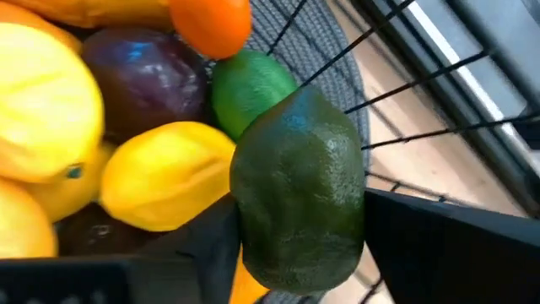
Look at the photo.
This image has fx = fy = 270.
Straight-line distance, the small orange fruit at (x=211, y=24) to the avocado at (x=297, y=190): 4in.
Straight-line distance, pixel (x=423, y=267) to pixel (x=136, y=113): 5in.
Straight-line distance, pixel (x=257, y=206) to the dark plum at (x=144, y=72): 4in.
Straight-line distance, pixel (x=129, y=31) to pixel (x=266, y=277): 5in.
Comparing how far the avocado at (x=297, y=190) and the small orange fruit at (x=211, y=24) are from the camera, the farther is the small orange fruit.
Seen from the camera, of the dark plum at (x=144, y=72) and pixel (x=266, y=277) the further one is the dark plum at (x=144, y=72).
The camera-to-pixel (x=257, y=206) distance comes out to 3in.
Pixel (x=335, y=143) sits 3in from the camera.
